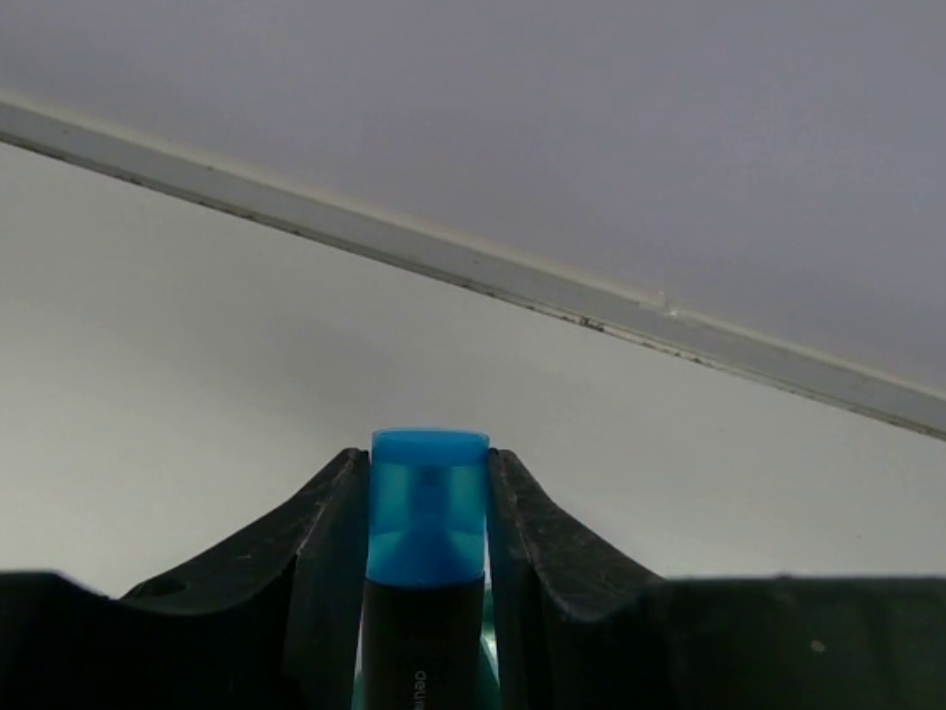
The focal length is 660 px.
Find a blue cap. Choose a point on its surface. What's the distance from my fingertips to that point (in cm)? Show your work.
Where the fingertips would meet: pixel (428, 462), depth: about 14.9 cm
Blue cap: pixel (428, 474), depth: about 13.6 cm
Forward = object depth - fingertip depth = 13.6 - 14.9 = -1.3 cm
Right of the fingertips: about 0.1 cm
Down from the fingertips: about 0.1 cm
Total distance = sqrt(forward^2 + right^2 + down^2) = sqrt((-1.3)^2 + 0.1^2 + 0.1^2) = 1.3 cm
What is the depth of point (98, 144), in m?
0.395
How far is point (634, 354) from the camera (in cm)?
35.8
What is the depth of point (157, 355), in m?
0.325
